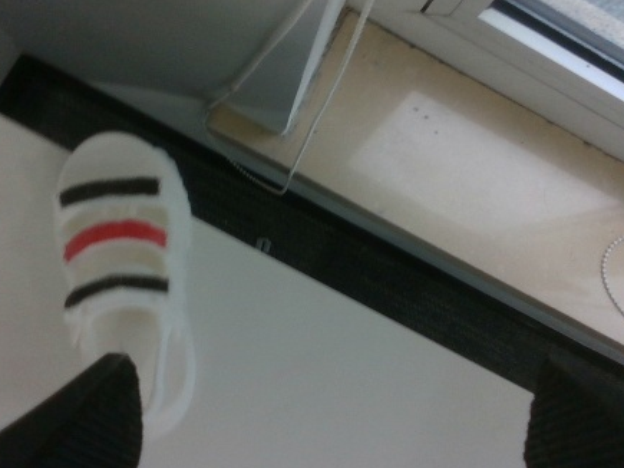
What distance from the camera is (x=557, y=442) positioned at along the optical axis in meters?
0.108

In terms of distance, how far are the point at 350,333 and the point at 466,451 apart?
0.263 feet

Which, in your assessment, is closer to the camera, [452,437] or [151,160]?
[151,160]

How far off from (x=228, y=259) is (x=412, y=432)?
124 mm

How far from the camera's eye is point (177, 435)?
303 millimetres

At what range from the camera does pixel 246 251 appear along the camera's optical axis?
32.1cm

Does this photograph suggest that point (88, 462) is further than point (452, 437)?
No

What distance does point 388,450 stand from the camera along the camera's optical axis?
1.040ft

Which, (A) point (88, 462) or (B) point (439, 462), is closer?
(A) point (88, 462)

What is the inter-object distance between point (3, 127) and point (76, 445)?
0.876ft

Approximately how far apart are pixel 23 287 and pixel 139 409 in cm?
21.2

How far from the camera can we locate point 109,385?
10.2 cm

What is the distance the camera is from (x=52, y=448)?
0.272 ft

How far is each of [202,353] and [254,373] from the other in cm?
2.7

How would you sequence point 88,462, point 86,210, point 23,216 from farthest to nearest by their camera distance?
point 23,216, point 86,210, point 88,462

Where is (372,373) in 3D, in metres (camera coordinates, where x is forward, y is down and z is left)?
(0.321, 0.069, -0.030)

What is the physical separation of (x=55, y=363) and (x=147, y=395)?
48 millimetres

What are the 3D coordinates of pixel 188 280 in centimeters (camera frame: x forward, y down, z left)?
(31.4, 2.3, 6.0)

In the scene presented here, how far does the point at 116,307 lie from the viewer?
0.270m

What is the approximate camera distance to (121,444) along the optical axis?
0.108 metres

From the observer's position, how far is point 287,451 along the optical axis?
12.19 inches

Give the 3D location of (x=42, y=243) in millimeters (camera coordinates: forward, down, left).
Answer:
(308, 4, 130)

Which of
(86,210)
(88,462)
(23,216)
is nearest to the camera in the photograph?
(88,462)
